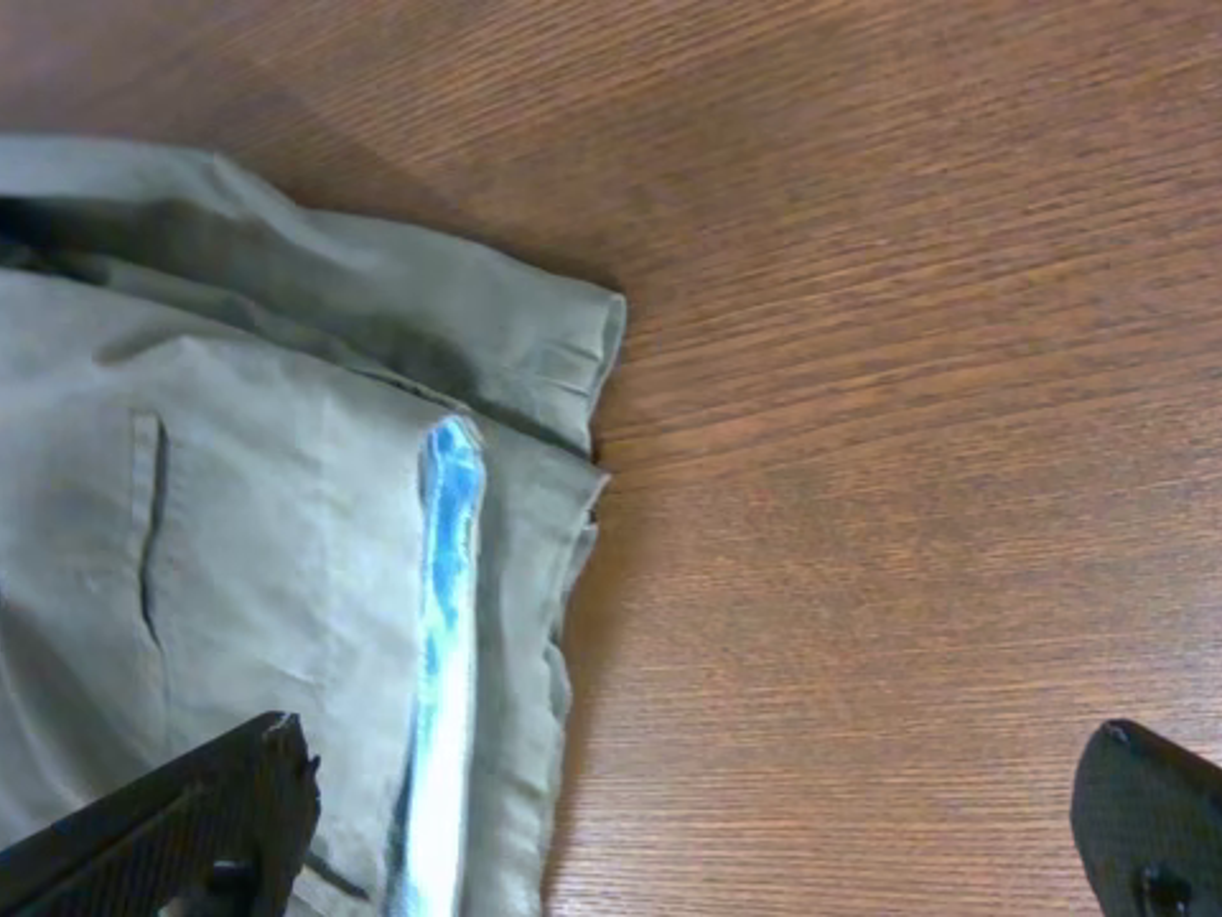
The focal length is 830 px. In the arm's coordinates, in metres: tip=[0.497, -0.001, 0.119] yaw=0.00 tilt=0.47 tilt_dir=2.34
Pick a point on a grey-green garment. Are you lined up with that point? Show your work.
Grey-green garment: at (146, 220)
Spot straight below the gripper: (861, 548)
Error right in the picture ≈ -0.235 m
Error up in the picture ≈ 0.095 m
Picture right, in the arm's axes = (cos(yaw), sin(yaw)) = (cos(0.00), sin(0.00)) = (1.000, 0.000)
Picture up, in the arm's axes = (-sin(yaw), cos(yaw)) = (0.000, 1.000)
Move = error right × picture right + error up × picture up = -0.235 × (1.000, 0.000) + 0.095 × (0.000, 1.000) = (-0.235, 0.095) m
Goal = tip + move = (0.497, -0.001) + (-0.235, 0.095) = (0.262, 0.094) m
Length of the move = √((-0.235)² + 0.095²) = 0.253 m
Lined up (within 0.02 m)? 0.253 ≥ 0.02, so no
